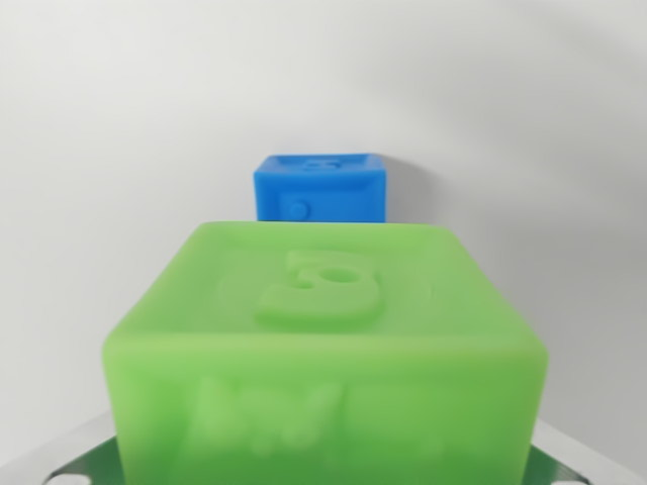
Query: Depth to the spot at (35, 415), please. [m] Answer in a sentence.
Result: From where the picture was taken, the spot at (35, 415) is about 0.295 metres away.
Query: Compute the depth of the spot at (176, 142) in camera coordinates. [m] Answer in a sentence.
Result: The spot at (176, 142) has a depth from the camera of 0.253 metres.
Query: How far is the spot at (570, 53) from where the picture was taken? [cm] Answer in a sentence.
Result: The estimated depth of the spot at (570, 53) from the camera is 24.2 centimetres.
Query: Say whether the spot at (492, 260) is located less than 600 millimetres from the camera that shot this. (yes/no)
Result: yes
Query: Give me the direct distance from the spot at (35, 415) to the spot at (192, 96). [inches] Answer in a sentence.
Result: The Euclidean distance from the spot at (35, 415) to the spot at (192, 96) measures 8.0 inches.
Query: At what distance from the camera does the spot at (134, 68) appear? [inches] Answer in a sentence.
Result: The spot at (134, 68) lies at roughly 9.6 inches from the camera.
